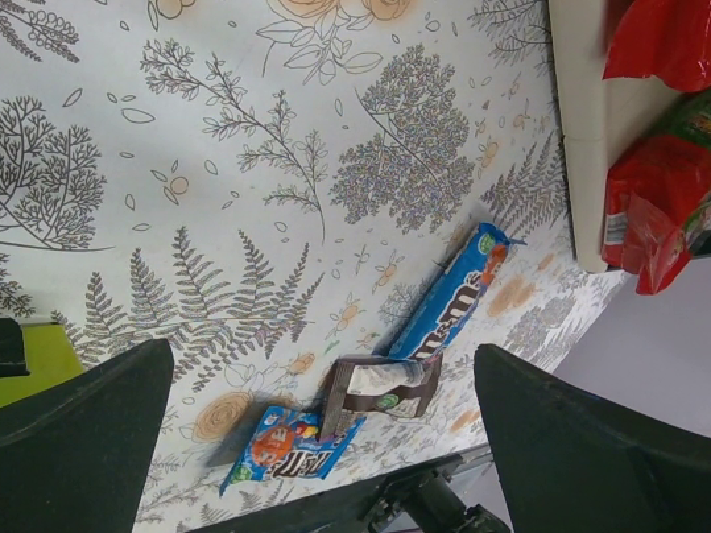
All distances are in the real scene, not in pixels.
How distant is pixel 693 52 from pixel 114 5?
0.254 m

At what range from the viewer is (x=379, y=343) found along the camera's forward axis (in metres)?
0.374

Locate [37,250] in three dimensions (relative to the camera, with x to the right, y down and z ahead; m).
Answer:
(-0.109, -0.006, 0.170)

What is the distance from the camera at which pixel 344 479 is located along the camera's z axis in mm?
492

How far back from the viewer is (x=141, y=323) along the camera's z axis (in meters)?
0.219

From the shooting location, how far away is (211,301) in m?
0.239

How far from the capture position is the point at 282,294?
0.890 feet

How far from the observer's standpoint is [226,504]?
14.33 inches

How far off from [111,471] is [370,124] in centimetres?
18.6

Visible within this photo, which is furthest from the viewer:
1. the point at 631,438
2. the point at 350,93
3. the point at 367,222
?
the point at 367,222

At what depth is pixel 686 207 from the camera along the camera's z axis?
0.361m

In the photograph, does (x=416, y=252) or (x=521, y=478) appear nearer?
(x=521, y=478)

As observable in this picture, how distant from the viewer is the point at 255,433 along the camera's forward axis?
31.2cm

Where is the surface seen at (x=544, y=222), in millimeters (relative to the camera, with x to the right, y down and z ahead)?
(157, -37, 442)

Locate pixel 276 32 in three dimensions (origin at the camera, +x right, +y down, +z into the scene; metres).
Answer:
(-0.028, -0.083, 0.186)

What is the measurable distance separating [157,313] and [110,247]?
0.143ft

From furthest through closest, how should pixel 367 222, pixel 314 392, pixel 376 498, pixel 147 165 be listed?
pixel 376 498
pixel 314 392
pixel 367 222
pixel 147 165

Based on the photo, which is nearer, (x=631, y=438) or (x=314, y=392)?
(x=631, y=438)

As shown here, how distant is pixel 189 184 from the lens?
19.7cm

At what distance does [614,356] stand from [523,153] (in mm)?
573

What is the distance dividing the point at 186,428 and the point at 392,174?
17.9cm
